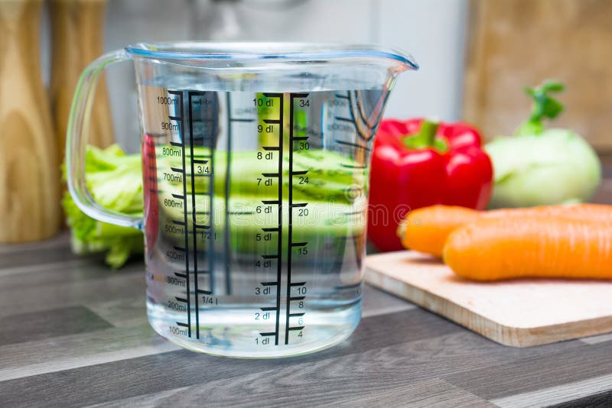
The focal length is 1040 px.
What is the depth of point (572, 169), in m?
0.737
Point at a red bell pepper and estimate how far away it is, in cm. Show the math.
Location: (423, 173)
Edge pixels: (368, 212), (480, 138)
Span in the image = √((480 − 368)² + (212 − 138)²) = 134 px
Actual span ≈ 8.8 cm
Depth = focal length × actual span / span in the image = 1040 × 8.8 / 134 = 68.3 cm
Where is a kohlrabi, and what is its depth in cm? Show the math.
Location: (542, 160)
Edge pixels: (533, 205), (558, 82)
Span in the image = √((558 − 533)² + (205 − 82)²) = 126 px
Actual span ≈ 9.0 cm
Depth = focal length × actual span / span in the image = 1040 × 9.0 / 126 = 74.3 cm
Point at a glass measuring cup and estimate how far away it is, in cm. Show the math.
Location: (249, 186)
Edge pixels: (243, 46), (255, 354)
Span in the image = √((255 − 243)² + (354 − 46)²) = 308 px
Actual span ≈ 13.9 cm
Depth = focal length × actual span / span in the image = 1040 × 13.9 / 308 = 46.9 cm
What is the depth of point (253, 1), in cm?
87.3
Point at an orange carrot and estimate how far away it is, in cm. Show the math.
Location: (433, 227)
Edge pixels: (401, 239), (476, 210)
Span in the image = √((476 − 401)² + (239 − 210)²) = 80 px
Actual span ≈ 4.7 cm
Depth = focal length × actual span / span in the image = 1040 × 4.7 / 80 = 61.1 cm
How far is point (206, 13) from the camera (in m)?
0.822
